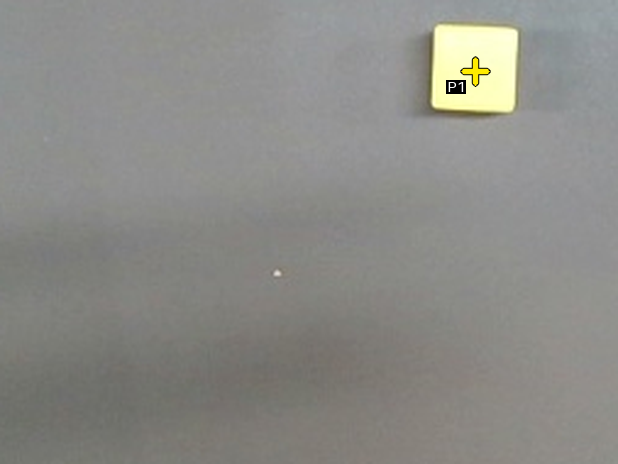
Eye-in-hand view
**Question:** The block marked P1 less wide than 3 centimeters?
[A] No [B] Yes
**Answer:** A

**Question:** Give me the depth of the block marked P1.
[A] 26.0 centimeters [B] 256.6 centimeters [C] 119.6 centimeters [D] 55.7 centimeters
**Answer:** D

